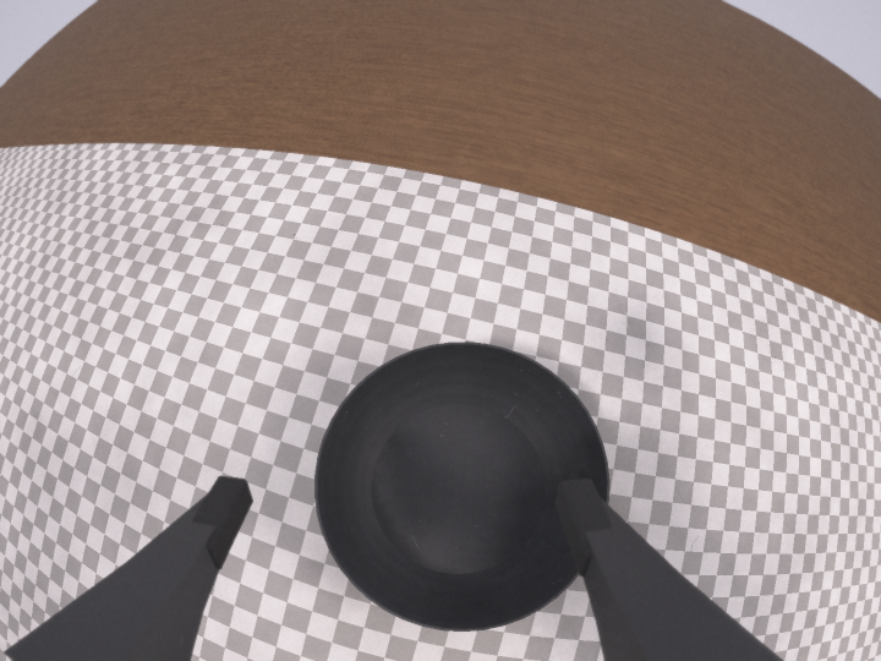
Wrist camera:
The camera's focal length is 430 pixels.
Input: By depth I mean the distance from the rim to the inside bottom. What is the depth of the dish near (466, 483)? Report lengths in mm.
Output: 31
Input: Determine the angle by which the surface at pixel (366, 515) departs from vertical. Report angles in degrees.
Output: 45
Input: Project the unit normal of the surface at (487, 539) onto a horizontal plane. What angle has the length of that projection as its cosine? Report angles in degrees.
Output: 90
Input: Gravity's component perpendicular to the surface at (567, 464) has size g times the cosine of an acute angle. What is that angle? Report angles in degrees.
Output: 54
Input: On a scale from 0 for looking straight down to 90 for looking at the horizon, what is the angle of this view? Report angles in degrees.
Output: 24
